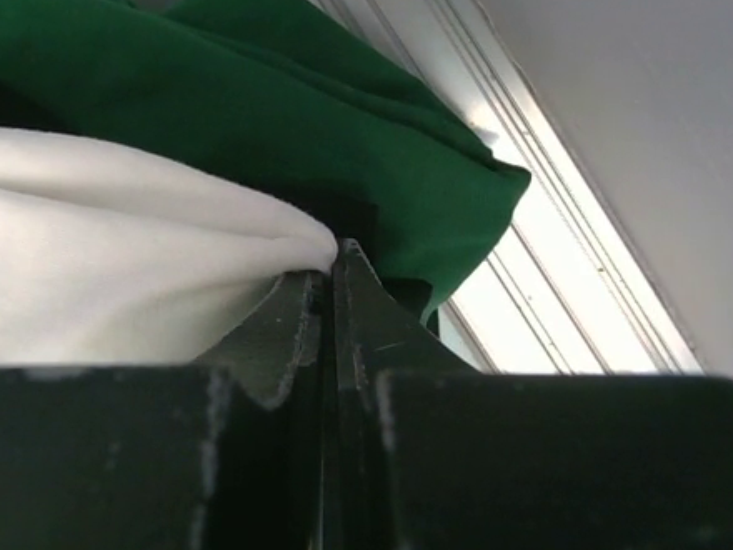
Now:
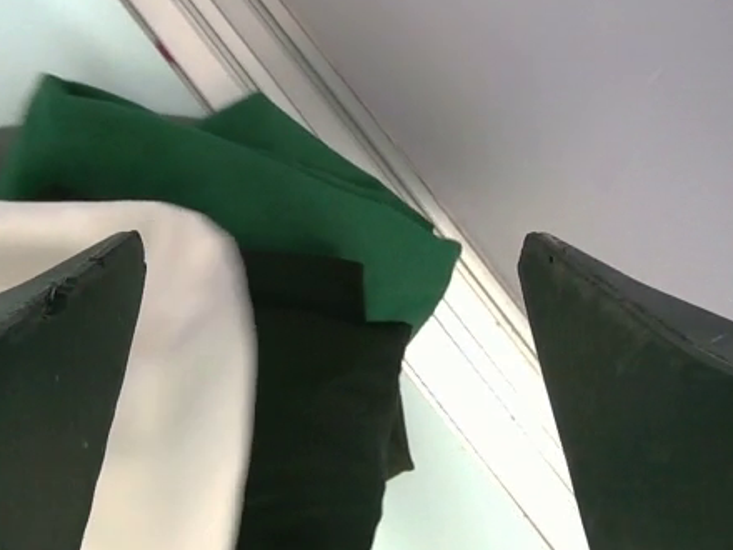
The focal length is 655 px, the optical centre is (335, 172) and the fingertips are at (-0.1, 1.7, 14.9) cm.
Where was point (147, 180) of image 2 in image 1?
[87, 87]
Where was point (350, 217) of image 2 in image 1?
[363, 144]
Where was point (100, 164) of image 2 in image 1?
[28, 64]
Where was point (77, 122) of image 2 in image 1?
out of view
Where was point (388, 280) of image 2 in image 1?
[414, 226]
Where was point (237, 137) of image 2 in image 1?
[218, 25]
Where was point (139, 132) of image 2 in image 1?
[78, 21]
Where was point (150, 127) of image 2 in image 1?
[94, 14]
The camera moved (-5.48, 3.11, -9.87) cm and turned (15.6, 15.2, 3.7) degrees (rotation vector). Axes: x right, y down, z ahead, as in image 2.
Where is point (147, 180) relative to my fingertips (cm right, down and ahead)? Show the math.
In image 1: (87, 87)
Lens distortion: small
Corrected for the turn = (87, 87) rotated by (-15.6, -15.2, -3.7) degrees = (-143, 293)
Shift in x = -143 - 147 = -290 px
Pixels from centre = -143 - 335 = -478 px
Depth = (focal length * move right - pixels from centre * move ahead) / shift = (655 * (-5.48) - (-478) * (-9.87)) / (-290) = (-3589.4 - 4717.86) / (-290) = -8307.26 / (-290) = 28.6 cm
Right of the camera = (x - centre x) * depth / focal length = (147 - 335) * 28.6 / 655 = -8.2 cm
Down from the camera = (y - centre y) * depth / focal length = (180 - 172) * 28.6 / 655 = 0.3 cm
From the fingertips = (right, down, depth) - fingertips = (-8.2, 0.3, 28.6) - (-0.1, 1.7, 14.9) = (-8.1, -1.4, 13.7) cm
Would closing now pinch that exact spot? no
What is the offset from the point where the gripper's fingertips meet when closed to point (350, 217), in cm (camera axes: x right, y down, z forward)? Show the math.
In image 1: (363, 144)
Lens distortion: small
Corrected for the turn = (363, 144) rotated by (-15.6, -15.2, -3.7) degrees = (188, 332)
Shift in x = 188 - 350 = -162 px
Pixels from centre = 188 - 335 = -147 px
Depth = (focal length * move right - pixels from centre * move ahead) / shift = (655 * (-5.48) - (-147) * (-9.87)) / (-162) = (-3589.4 - 1450.89) / (-162) = -5040.29 / (-162) = 31.1 cm
Right of the camera = (x - centre x) * depth / focal length = (350 - 335) * 31.1 / 655 = 0.7 cm
Down from the camera = (y - centre y) * depth / focal length = (217 - 172) * 31.1 / 655 = 2.1 cm
From the fingertips = (right, down, depth) - fingertips = (0.7, 2.1, 31.1) - (-0.1, 1.7, 14.9) = (0.8, 0.4, 16.2) cm
Would closing now pinch that exact spot? no
